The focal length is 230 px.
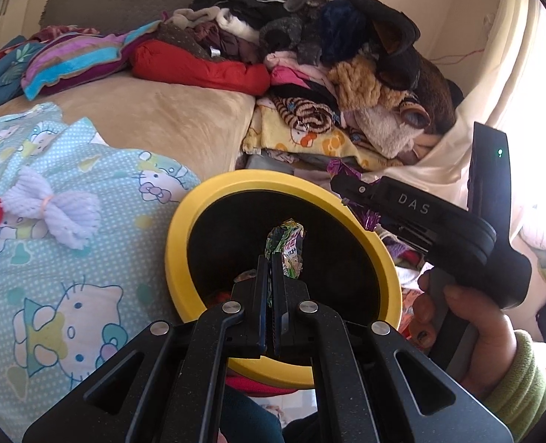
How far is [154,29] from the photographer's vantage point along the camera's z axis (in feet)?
1.684

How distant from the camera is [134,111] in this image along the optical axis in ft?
1.245

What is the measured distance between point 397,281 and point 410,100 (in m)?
0.698

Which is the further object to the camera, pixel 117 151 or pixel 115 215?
pixel 117 151

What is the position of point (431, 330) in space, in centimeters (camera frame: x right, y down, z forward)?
(10.6, 7.5, 11.4)

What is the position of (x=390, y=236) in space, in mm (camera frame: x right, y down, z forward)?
(283, 40, 500)

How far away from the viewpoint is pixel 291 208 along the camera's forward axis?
0.332 m

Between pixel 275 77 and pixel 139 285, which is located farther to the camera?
pixel 275 77

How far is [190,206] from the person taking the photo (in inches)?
8.42

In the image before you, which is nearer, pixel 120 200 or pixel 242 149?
pixel 120 200

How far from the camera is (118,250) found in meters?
0.178

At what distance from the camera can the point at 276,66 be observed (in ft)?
2.271

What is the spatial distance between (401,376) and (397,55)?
2.513ft

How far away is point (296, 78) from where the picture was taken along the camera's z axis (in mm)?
701

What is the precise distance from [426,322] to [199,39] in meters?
0.917

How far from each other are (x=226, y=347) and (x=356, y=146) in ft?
2.850

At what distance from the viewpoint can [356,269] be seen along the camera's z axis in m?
0.300
